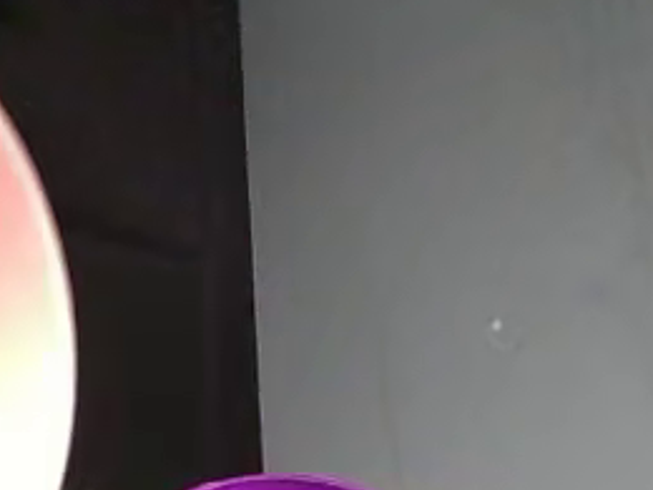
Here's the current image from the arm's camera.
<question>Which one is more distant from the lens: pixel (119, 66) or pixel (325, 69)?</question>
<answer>Pixel (325, 69).</answer>
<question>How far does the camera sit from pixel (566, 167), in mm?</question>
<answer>729 millimeters.</answer>
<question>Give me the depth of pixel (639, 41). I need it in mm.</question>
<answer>725 millimeters.</answer>
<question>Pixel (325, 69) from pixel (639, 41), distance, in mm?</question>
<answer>241 millimeters.</answer>
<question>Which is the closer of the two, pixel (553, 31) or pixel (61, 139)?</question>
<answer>Pixel (61, 139).</answer>
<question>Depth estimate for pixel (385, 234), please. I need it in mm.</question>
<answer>777 millimeters.</answer>
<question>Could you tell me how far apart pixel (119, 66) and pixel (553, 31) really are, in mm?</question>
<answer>443 millimeters.</answer>
